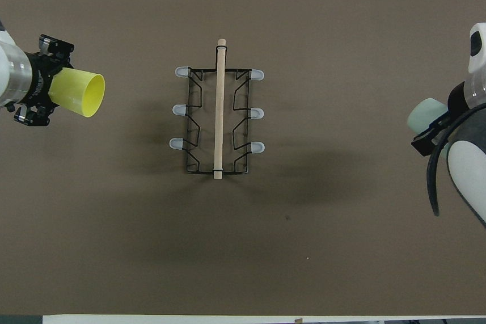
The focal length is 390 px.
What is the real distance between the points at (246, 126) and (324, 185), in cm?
21.0
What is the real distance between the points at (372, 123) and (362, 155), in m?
0.07
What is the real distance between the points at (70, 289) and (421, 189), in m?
0.78
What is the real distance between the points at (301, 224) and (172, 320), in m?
0.34
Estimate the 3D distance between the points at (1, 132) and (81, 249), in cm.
31.0
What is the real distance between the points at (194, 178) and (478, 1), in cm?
75.8
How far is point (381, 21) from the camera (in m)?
0.88
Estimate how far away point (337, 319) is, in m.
0.81
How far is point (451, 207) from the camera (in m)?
0.84
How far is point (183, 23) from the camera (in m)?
0.88
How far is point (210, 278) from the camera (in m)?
0.82
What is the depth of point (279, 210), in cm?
83.8
